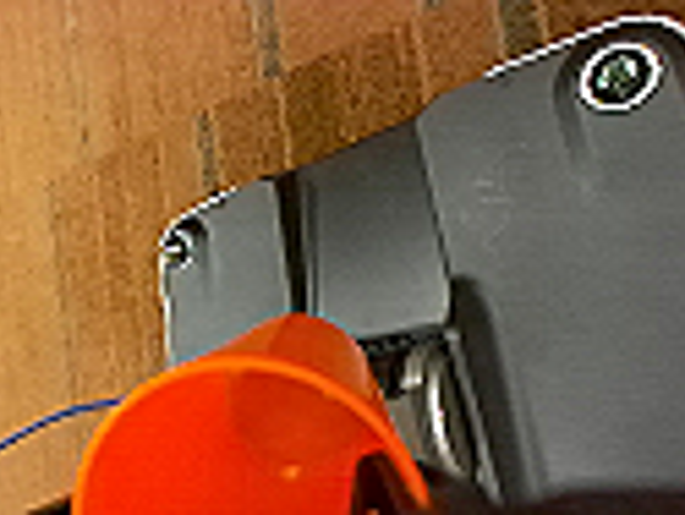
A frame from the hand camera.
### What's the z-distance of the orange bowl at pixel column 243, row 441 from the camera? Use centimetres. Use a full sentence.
In this image, the depth of the orange bowl at pixel column 243, row 441 is roughly 16.1 cm.

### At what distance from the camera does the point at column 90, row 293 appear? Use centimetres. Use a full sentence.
From the look of it, the point at column 90, row 293 is 119.7 cm from the camera.

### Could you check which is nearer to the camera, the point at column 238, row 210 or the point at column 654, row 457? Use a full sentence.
Between the point at column 238, row 210 and the point at column 654, row 457, the one more in the foreground is the point at column 654, row 457.

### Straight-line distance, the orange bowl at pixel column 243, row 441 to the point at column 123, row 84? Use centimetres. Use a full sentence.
The segment joining the orange bowl at pixel column 243, row 441 and the point at column 123, row 84 has a length of 117.3 cm.

